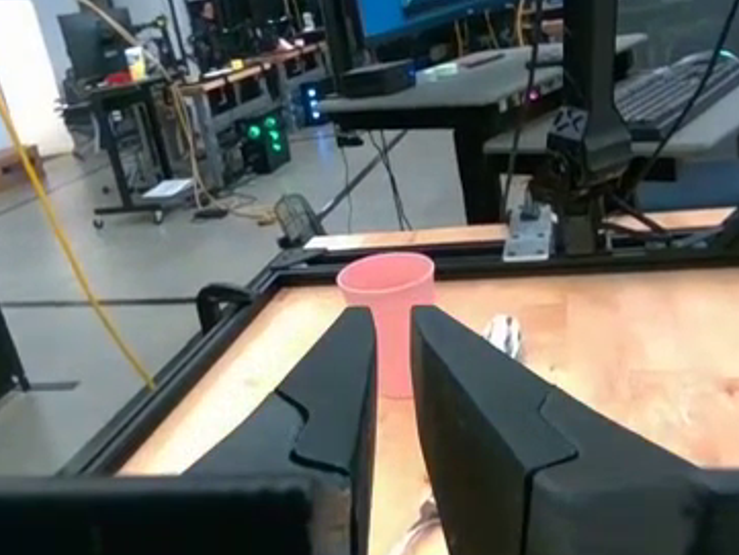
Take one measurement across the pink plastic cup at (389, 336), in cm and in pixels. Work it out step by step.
True size: about 12.4 cm
Edge pixels: (384, 255), (394, 398)
Size in the image = sqrt((394 - 384)^2 + (398 - 255)^2) = 143 px
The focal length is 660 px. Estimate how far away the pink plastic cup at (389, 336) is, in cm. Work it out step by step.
Distance from the camera = focal length * true size / size in the image = 660 * 12.4 / 143 = 57.2 cm
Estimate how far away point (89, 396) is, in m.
2.589
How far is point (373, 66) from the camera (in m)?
1.370
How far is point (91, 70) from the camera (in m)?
4.686
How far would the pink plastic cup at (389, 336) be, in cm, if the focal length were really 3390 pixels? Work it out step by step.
Distance from the camera = focal length * true size / size in the image = 3390 * 12.4 / 143 = 294.0 cm
